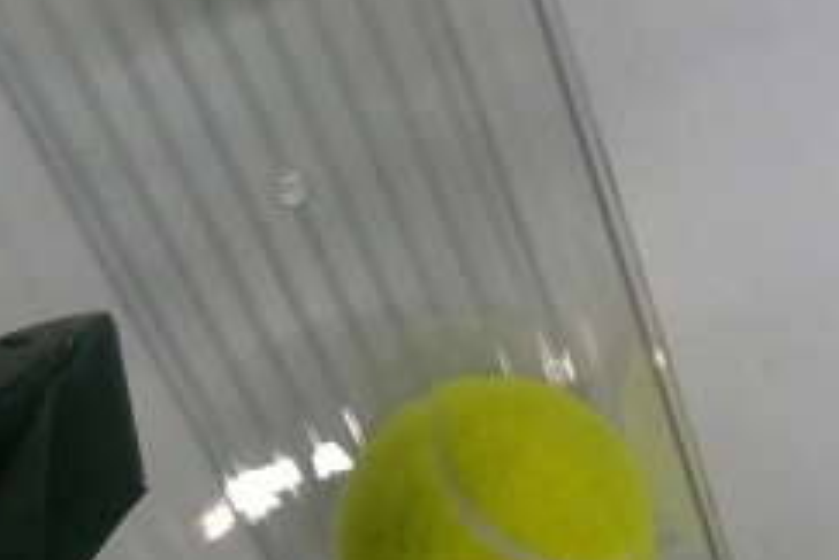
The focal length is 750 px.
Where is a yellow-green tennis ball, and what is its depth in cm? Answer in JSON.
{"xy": [495, 544], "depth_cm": 12.4}
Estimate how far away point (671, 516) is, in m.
0.21
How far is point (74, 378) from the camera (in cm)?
7.3
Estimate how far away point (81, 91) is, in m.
0.16
